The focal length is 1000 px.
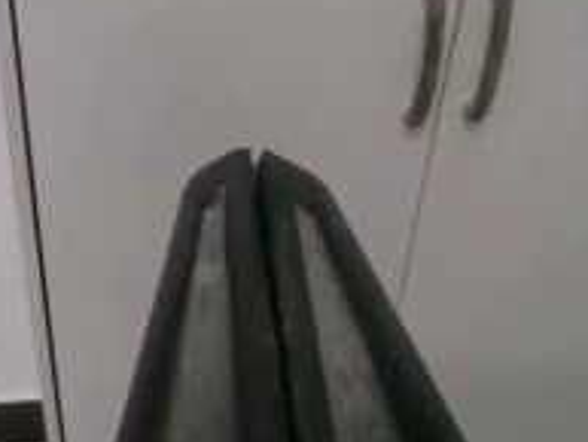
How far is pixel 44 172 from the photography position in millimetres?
498

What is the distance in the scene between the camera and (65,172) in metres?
0.50

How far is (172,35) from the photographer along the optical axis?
0.47 m

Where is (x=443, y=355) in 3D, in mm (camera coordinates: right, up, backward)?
(97, -90, -689)

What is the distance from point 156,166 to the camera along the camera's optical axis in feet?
1.70

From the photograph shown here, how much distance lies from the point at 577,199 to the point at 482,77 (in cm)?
12.6

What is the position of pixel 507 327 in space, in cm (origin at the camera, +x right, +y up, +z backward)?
(13.8, -7.1, -68.8)

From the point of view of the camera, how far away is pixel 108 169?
1.672 ft

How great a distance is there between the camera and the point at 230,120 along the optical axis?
51.3 centimetres

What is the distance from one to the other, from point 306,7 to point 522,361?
1.119ft

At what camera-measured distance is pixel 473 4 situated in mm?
510

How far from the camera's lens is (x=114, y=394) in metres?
0.63

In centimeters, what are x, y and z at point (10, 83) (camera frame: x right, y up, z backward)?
(-13.3, 6.4, -45.6)

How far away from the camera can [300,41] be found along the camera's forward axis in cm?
49.5
